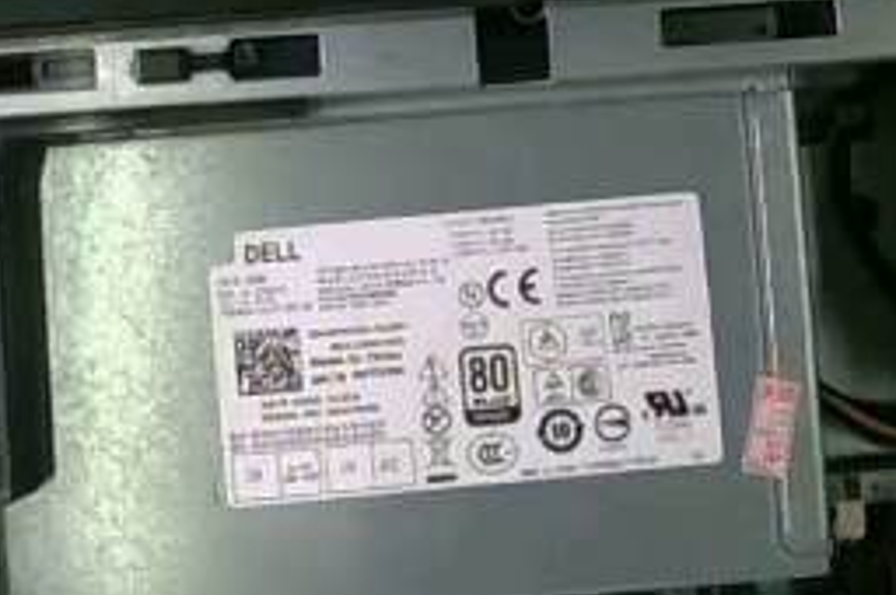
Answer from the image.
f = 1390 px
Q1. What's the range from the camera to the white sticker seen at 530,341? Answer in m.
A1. 0.216 metres.

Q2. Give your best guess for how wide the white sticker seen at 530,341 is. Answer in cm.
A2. 4.2 centimetres.

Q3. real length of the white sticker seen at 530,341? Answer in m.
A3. 0.076 metres.

